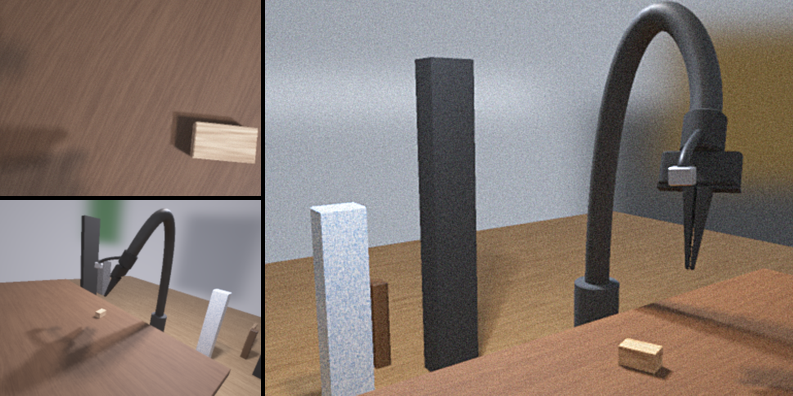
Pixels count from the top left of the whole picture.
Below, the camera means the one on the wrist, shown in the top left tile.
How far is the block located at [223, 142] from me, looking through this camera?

Roughly 21.9 cm.

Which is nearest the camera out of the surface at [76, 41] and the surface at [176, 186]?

The surface at [176, 186].

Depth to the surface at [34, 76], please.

Roughly 28.6 cm.

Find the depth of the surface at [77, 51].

Roughly 28.3 cm.

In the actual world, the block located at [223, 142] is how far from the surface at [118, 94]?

Roughly 11.1 cm.

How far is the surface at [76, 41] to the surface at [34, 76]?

Roughly 5.8 cm.

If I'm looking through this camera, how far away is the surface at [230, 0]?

Roughly 27.0 cm.

